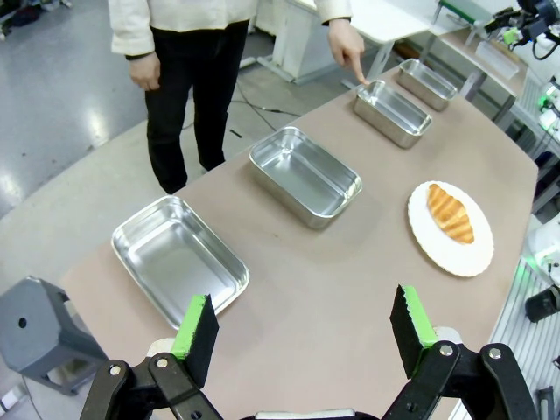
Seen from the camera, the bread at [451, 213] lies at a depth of 57.1 cm.
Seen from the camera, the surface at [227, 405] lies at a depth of 37.0 cm.
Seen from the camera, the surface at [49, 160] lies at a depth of 152.6 cm.
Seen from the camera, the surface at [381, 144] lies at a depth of 69.0 cm.
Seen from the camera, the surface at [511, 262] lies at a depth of 58.5 cm.
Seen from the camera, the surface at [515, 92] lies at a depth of 117.0 cm.
